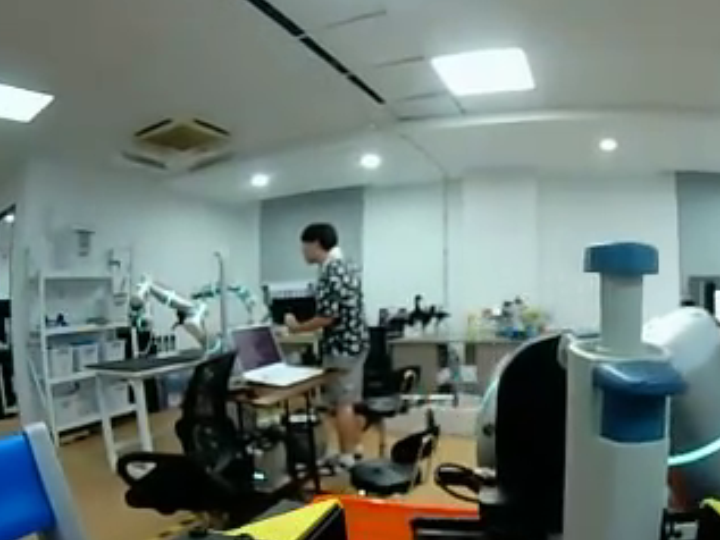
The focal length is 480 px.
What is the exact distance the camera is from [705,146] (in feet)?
11.452

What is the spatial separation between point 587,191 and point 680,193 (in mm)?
1058

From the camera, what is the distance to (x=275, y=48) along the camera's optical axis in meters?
2.735

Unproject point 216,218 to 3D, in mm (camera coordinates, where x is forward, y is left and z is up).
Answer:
(6149, 1914, 688)

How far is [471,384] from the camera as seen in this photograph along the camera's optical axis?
3.767 meters

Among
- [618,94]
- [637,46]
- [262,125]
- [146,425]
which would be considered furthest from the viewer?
[262,125]

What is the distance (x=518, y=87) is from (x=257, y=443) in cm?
285.8

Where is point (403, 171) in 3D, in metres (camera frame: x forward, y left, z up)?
(5.325, -0.444, 1.100)

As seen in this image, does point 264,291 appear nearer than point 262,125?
No

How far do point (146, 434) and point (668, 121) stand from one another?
4.405 m

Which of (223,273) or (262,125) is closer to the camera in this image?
(223,273)

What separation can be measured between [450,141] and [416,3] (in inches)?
80.92

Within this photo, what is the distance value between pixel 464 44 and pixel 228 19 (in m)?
1.396

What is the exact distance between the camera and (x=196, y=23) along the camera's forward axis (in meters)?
2.342

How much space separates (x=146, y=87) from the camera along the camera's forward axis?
3.020 metres

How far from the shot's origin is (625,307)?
3.80 inches

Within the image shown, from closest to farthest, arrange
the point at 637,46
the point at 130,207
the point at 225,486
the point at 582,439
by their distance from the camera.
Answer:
the point at 582,439 < the point at 225,486 < the point at 637,46 < the point at 130,207

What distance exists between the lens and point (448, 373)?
4.002 m

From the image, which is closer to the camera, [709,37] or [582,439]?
[582,439]

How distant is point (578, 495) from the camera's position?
0.328 feet

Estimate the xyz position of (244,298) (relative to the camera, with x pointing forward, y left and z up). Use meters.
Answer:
(3.547, 0.877, -0.188)

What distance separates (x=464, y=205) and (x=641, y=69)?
2674 millimetres

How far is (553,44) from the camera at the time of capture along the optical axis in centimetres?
253.7
